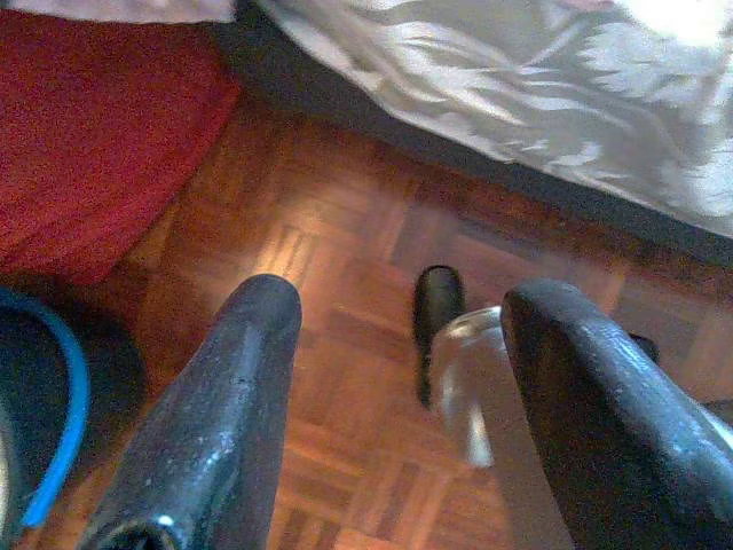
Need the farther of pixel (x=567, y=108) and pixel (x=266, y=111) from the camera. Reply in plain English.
Measured from the camera, the farther of pixel (x=567, y=108) and pixel (x=266, y=111) is pixel (x=266, y=111).
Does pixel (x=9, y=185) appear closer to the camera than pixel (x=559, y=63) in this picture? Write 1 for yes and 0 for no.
0
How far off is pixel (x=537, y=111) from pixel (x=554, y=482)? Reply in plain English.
The Euclidean distance from pixel (x=554, y=482) to pixel (x=537, y=111) measures 32 cm.
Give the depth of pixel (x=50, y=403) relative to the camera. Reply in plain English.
In this image, the depth of pixel (x=50, y=403) is roughly 41 cm.
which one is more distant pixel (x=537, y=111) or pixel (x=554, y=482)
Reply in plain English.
Ranking pixel (x=537, y=111) and pixel (x=554, y=482) by depth, the farther comes out as pixel (x=537, y=111).
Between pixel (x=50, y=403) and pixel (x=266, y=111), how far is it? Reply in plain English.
The straight-line distance between pixel (x=266, y=111) and pixel (x=50, y=403) is 43 cm.
